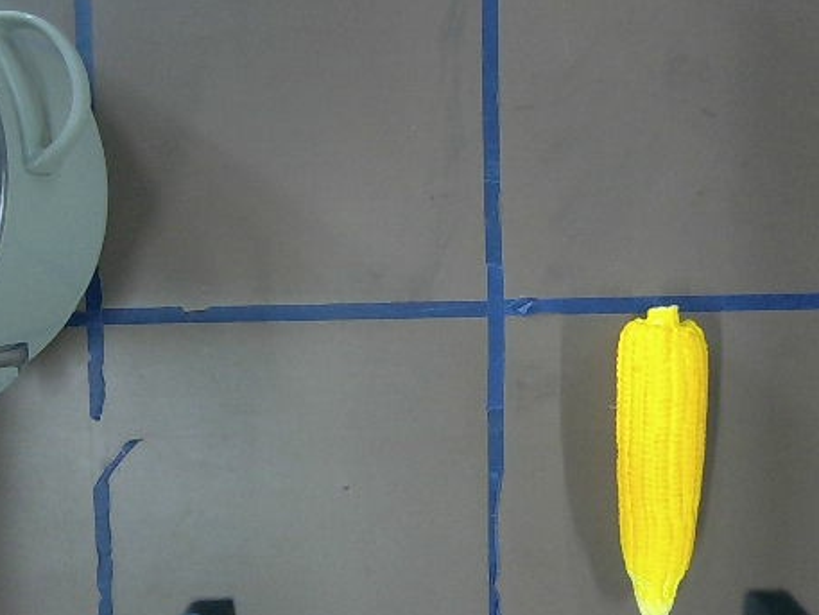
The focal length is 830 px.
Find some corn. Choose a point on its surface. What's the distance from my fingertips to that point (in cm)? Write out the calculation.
Where the fingertips would meet: pixel (485, 614), depth ≈ 16.0 cm
Corn: pixel (660, 458), depth ≈ 46.4 cm
Forward = object depth − fingertip depth = 46.4 − 16.0 = 30.4 cm
Right of the fingertips ≈ 12.1 cm
Down from the fingertips ≈ 2.2 cm
Straight-line distance = √(forward² + right² + down²) = √(30.4² + 12.1² + 2.2²) = 32.8 cm
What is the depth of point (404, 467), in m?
0.509
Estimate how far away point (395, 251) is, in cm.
49.9
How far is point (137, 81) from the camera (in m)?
0.493
